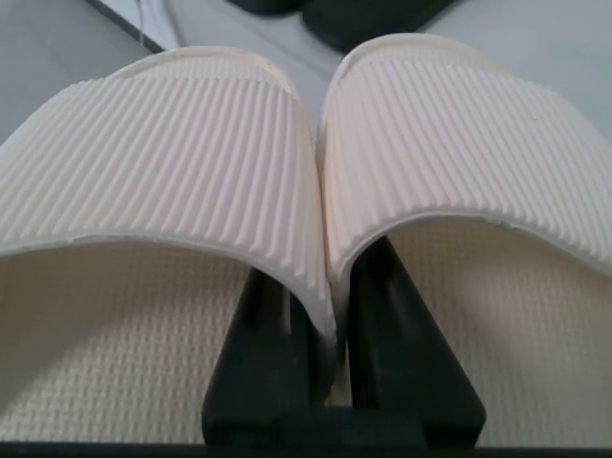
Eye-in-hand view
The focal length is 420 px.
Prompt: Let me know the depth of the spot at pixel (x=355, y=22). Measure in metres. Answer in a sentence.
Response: The distance from the camera to the spot at pixel (x=355, y=22) is 0.316 metres.

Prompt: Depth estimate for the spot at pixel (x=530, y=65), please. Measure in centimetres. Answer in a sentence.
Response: The spot at pixel (x=530, y=65) lies at roughly 30.4 centimetres from the camera.

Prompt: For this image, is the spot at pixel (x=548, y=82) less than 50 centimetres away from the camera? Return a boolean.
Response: True

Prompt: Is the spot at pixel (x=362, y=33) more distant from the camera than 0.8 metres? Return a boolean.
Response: False

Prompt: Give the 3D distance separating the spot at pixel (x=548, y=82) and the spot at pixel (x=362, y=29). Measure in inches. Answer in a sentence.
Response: A straight line from the spot at pixel (x=548, y=82) to the spot at pixel (x=362, y=29) would be 5.5 inches long.

